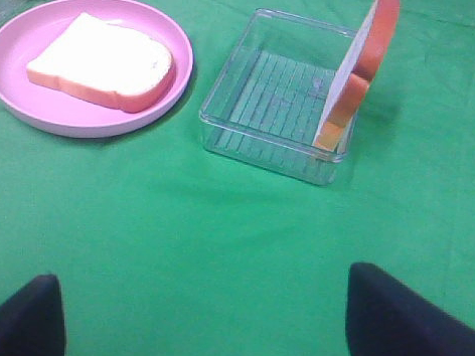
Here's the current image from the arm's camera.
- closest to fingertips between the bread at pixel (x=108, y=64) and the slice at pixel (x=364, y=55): the slice
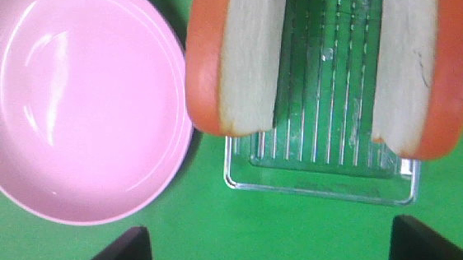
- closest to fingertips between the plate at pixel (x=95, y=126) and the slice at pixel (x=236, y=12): the slice
